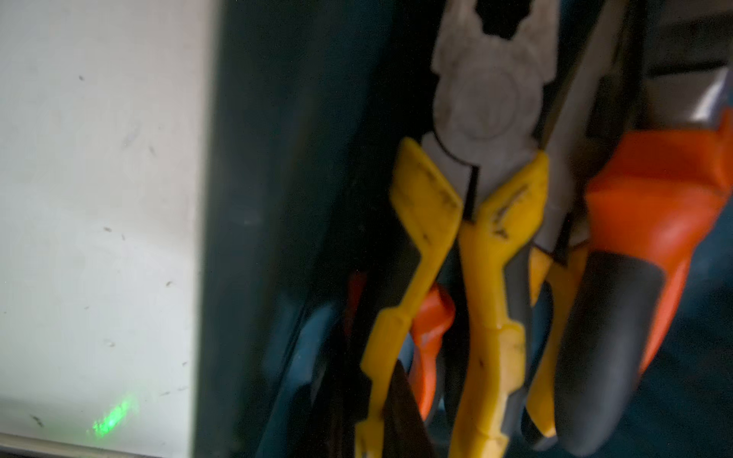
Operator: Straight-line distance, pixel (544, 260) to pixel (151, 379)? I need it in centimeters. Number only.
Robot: 18.5
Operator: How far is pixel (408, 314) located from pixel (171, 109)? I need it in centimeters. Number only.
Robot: 8.8
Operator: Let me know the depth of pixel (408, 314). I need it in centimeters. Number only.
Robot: 6.5
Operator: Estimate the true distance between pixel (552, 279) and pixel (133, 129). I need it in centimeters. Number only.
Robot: 14.2
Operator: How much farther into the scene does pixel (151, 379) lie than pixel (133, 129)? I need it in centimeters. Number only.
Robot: 5.3
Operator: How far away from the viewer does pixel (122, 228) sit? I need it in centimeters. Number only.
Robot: 9.3
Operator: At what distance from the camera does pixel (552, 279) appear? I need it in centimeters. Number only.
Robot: 8.7
